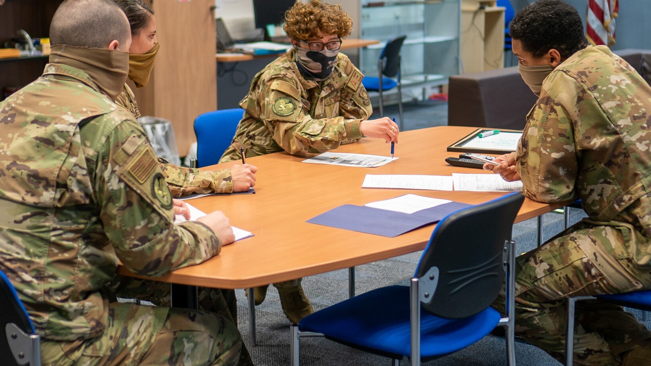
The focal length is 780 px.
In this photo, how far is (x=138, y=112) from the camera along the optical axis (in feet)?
8.37

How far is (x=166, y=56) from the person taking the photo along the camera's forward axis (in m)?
5.28

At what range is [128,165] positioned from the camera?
157 cm

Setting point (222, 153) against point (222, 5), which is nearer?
point (222, 153)

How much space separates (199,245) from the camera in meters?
1.72

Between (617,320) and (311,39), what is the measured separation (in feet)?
4.49

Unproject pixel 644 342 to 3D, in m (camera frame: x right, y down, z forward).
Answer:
(0.93, 0.46, 2.31)

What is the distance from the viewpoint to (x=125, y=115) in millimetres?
1618

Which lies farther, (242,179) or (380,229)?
(242,179)

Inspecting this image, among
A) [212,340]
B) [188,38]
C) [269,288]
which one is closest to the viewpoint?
[212,340]

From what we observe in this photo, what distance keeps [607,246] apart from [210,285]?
3.68 feet

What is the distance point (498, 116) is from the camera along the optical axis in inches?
198

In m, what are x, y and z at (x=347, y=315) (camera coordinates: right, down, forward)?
(0.06, 0.34, 2.02)

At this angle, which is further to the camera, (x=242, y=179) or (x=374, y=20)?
(x=374, y=20)

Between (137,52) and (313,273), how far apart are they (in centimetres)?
96

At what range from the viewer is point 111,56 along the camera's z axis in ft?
5.62

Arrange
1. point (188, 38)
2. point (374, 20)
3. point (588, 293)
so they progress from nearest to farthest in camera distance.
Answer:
point (588, 293) → point (188, 38) → point (374, 20)

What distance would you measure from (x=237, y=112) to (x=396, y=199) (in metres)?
1.20

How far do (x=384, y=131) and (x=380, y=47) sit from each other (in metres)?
4.77

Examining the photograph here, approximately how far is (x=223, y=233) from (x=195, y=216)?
0.79 ft

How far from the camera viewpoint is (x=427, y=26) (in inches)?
313

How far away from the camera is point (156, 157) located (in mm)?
1676

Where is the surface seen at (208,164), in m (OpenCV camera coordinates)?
(-0.47, -0.07, 3.11)
